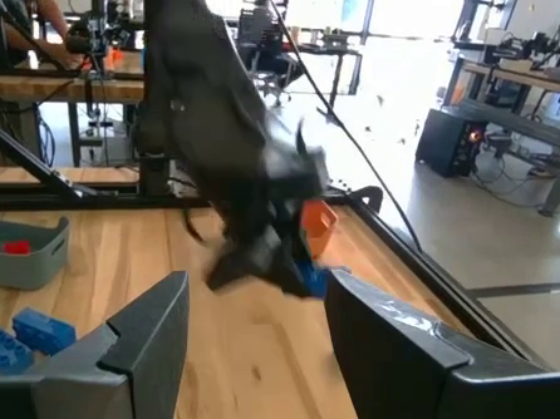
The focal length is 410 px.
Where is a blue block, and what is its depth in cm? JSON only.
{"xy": [43, 331], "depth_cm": 39.5}
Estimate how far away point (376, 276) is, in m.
0.580
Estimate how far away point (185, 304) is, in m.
0.096
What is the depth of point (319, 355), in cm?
44.1
